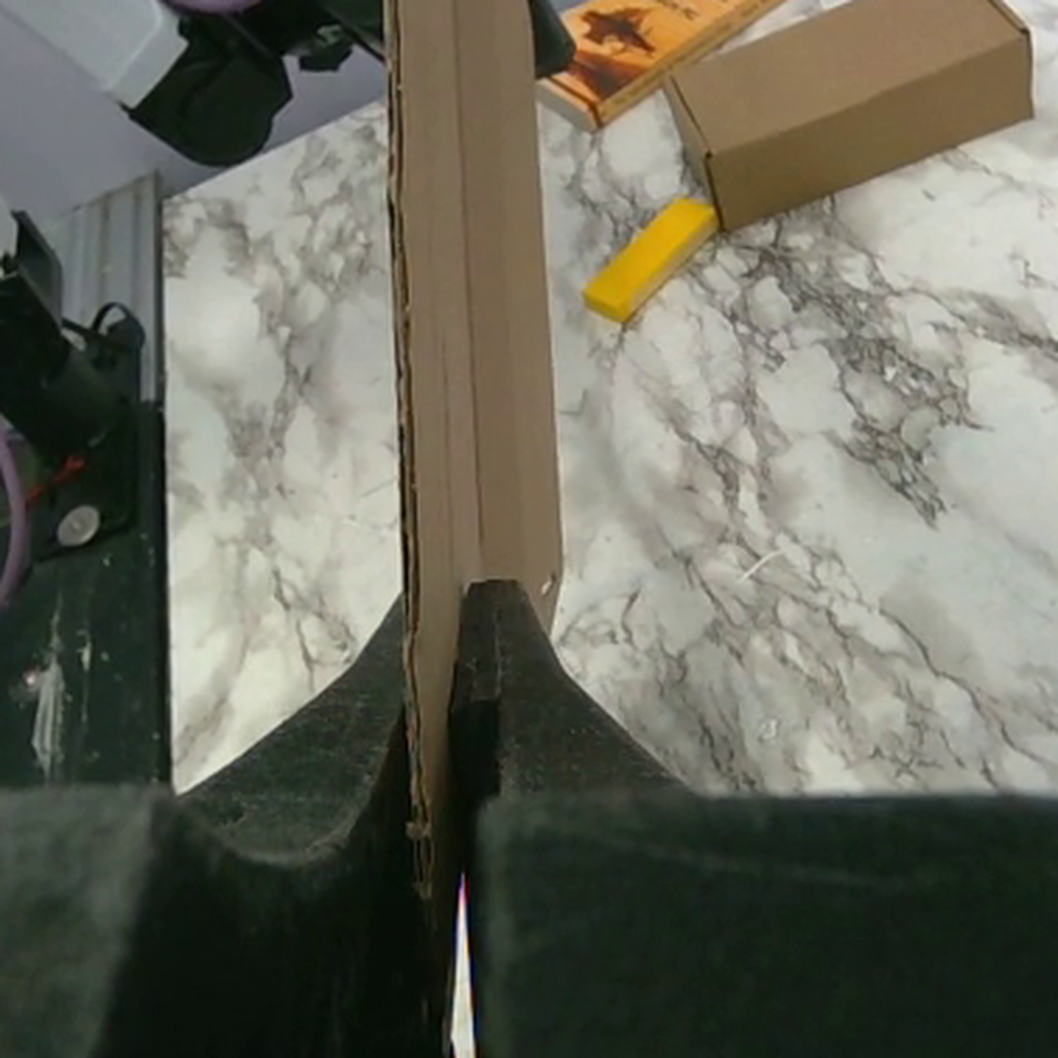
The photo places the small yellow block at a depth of 62.7 centimeters.
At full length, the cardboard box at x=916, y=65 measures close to 18.8 centimeters.
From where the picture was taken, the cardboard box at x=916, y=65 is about 58.8 centimeters away.
